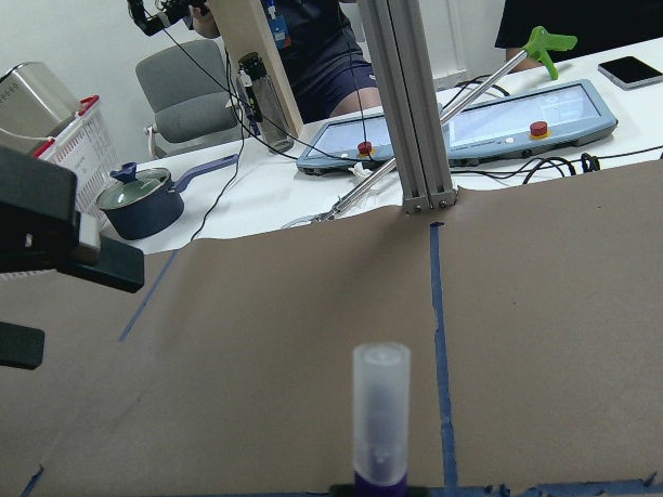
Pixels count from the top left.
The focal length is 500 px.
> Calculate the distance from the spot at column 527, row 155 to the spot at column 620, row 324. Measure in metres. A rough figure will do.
0.51m
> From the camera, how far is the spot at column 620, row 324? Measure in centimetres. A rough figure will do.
43cm
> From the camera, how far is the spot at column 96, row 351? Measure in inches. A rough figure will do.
25in
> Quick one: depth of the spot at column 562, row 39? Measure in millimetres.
1089mm
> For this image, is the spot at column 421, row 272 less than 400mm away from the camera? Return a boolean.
false
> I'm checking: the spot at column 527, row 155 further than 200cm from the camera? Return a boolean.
false
